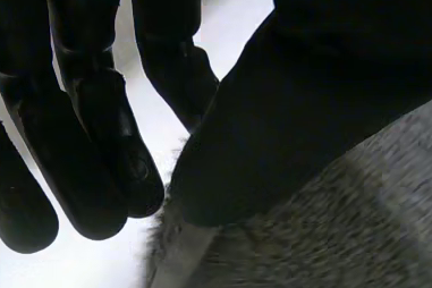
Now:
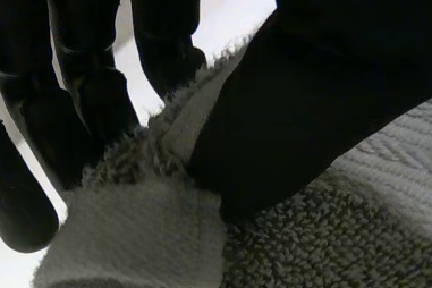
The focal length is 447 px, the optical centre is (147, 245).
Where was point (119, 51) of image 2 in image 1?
hidden
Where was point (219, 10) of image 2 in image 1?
[153, 115]
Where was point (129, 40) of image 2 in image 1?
hidden
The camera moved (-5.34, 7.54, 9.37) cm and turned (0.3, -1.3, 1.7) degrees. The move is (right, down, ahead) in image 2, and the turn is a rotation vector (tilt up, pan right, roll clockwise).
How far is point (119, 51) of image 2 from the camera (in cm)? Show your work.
In image 1: hidden, so can't triangulate
Estimated depth ≈ 55.2 cm
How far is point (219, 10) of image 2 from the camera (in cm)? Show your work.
In image 1: (153, 115)
Lens distortion: small
With the camera's turn undone = (153, 115) rotated by (-0.3, 1.3, -1.7) degrees = (159, 117)
Parallax in y = 117 − 10 = 107 px
Pixels from centre = 117 − 245 = -128 px
Depth = (focal length × move down − pixels from centre × move ahead) ÷ parallax = (447 × 7.54 − (-128) × 9.37) ÷ 107 = (3370.38 − (-1199.36)) ÷ 107 = 4569.74 ÷ 107 = 42.7 cm
